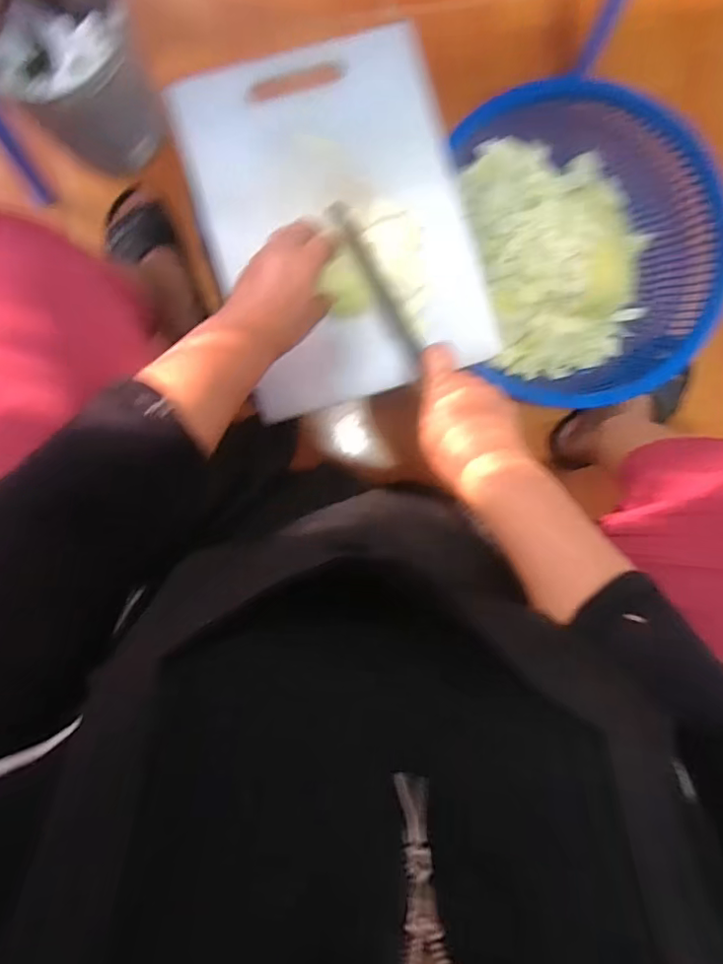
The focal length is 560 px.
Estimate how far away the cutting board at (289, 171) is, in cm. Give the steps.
Endpoints: (282, 52), (378, 395)
Physical size ≈ 35.2 cm
Size in the image = sqrt((378 - 282)^2 + (395 - 52)^2) = 356 px
Distance from the camera = focal length * physical size / size in the image = 560 * 35.2 / 356 = 55.4 cm
